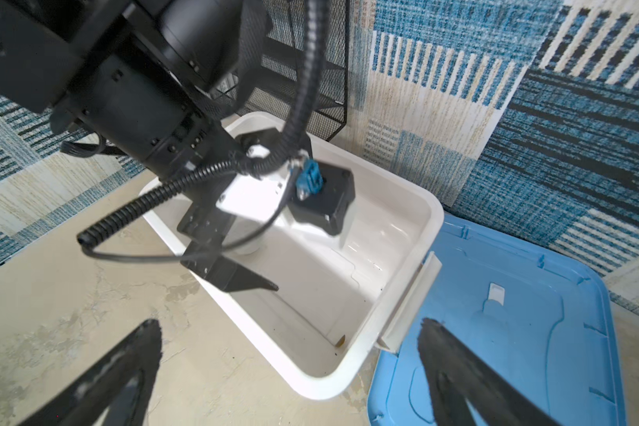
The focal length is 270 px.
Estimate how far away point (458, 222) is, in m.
0.455
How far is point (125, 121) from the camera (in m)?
0.156
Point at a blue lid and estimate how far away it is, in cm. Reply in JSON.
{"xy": [543, 336], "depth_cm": 34.9}
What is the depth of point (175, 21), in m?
0.141
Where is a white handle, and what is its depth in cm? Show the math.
Position in the image: (397, 327)
Edge pixels: (385, 350), (434, 254)
Size in pixels = √((434 − 385)² + (350 − 254)²) = 108 px
Real size ≈ 9.8 cm
Distance from the camera = focal length × real size ÷ size in pixels = 270 × 9.8 ÷ 108 = 24.5 cm
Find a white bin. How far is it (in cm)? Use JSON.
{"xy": [353, 292], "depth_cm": 41.0}
